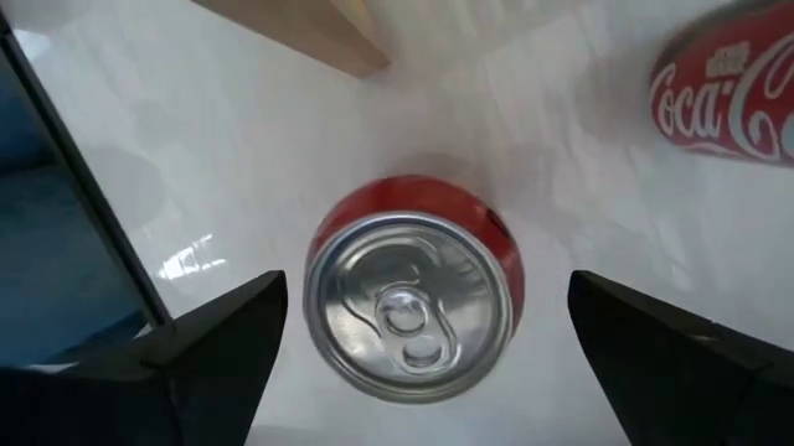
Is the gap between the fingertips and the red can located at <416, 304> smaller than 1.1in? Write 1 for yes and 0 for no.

1

